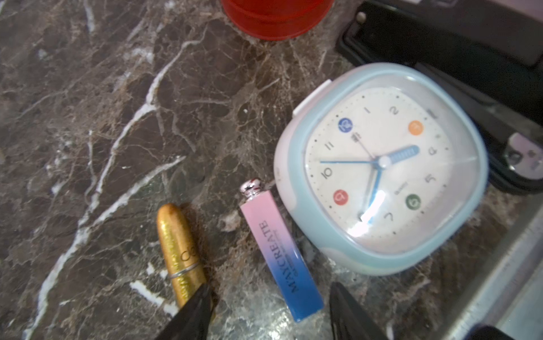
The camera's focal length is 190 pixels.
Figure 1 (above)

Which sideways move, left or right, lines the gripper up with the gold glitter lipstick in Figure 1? Left.
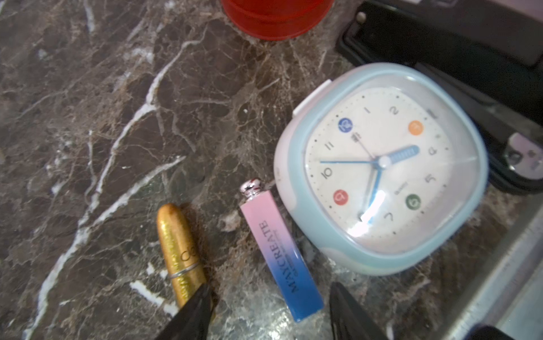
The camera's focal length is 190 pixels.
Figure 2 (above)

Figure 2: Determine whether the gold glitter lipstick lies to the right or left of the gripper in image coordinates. Left.
